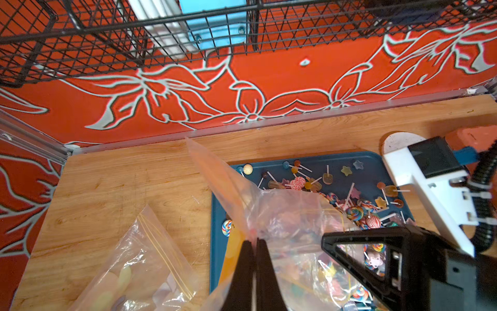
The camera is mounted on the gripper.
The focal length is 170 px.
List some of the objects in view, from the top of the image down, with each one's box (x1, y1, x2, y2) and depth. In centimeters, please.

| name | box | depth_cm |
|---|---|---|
| light blue plastic box | [179, 0, 249, 50] | 13.4 |
| white round object | [382, 132, 426, 154] | 40.3 |
| blue tray | [210, 151, 414, 292] | 37.0 |
| white round object | [243, 164, 253, 175] | 38.3 |
| lollipop | [289, 180, 302, 190] | 36.4 |
| star-shaped candy | [375, 196, 386, 209] | 34.4 |
| lollipop | [360, 200, 379, 213] | 32.5 |
| lollipop | [347, 206, 364, 221] | 30.5 |
| lollipop | [366, 215, 382, 229] | 29.9 |
| lollipop | [222, 220, 232, 236] | 33.6 |

